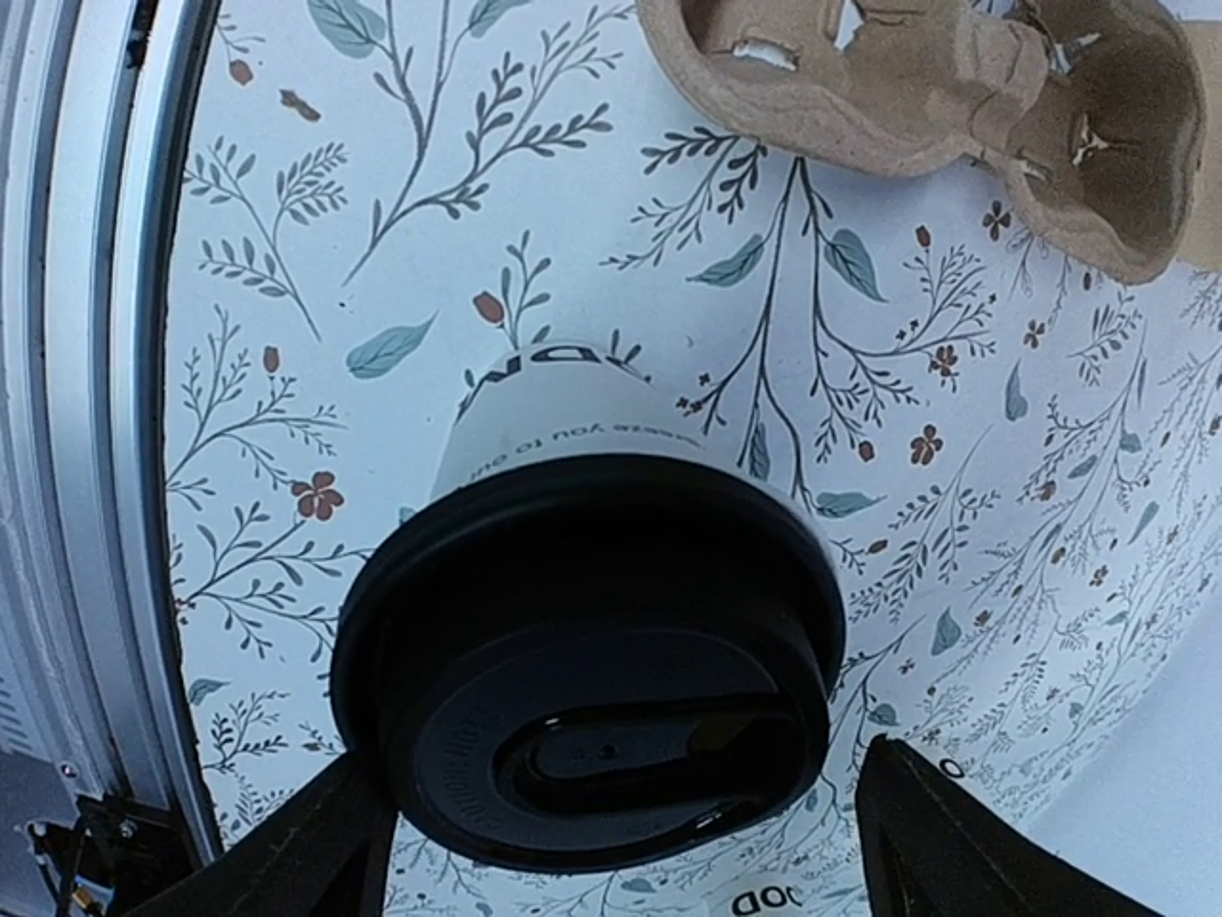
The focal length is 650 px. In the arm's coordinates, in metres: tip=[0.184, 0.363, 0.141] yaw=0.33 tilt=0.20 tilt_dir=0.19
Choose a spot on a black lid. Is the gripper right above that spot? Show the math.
Black lid: at (592, 650)
Going straight down, the gripper lands at: (621, 784)
Offset right in the picture: about -0.003 m
Offset up in the picture: about 0.032 m
Picture right, in the arm's axes = (cos(yaw), sin(yaw)) = (cos(0.33), sin(0.33)) = (0.946, 0.324)
Picture up, in the arm's axes = (-sin(yaw), cos(yaw)) = (-0.324, 0.946)
Move = offset right * picture right + offset up * picture up = -0.003 * (0.946, 0.324) + 0.032 * (-0.324, 0.946) = (-0.013, 0.029) m
Target = tip + move = (0.184, 0.363) + (-0.013, 0.029) = (0.171, 0.392) m
Length of the move = sqrt((-0.013)^2 + 0.029^2) = 0.032 m
Lined up (within 0.02 m)? 0.032 >= 0.02, so no
